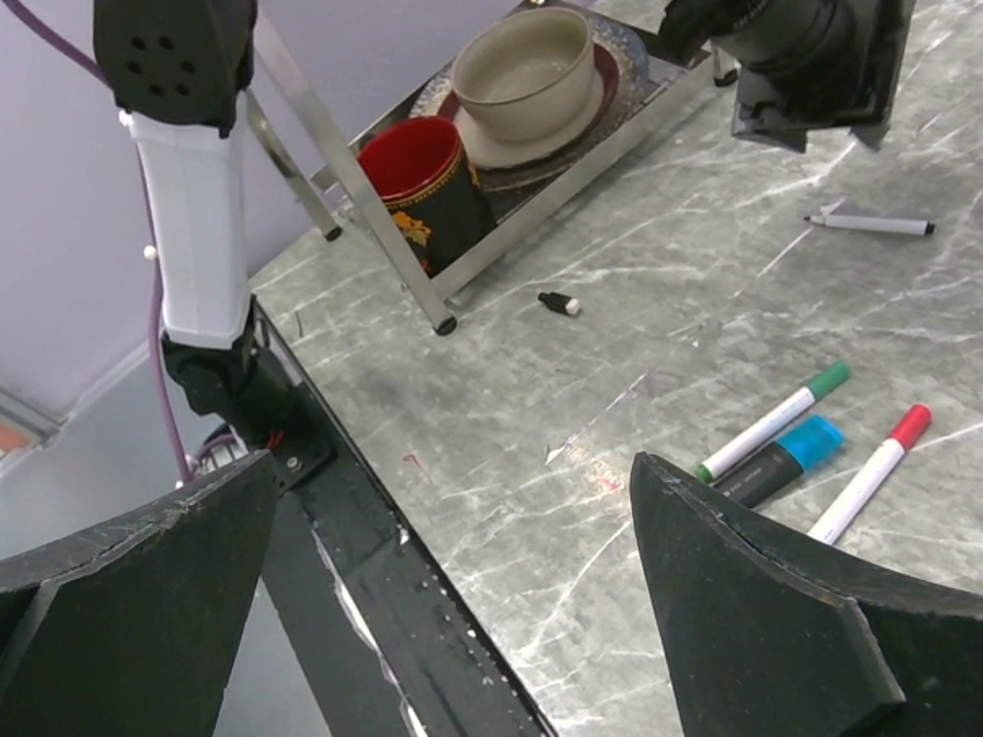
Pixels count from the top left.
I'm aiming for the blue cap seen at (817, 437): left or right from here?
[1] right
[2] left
[1]
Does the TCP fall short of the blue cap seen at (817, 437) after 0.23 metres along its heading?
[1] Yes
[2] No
[2]
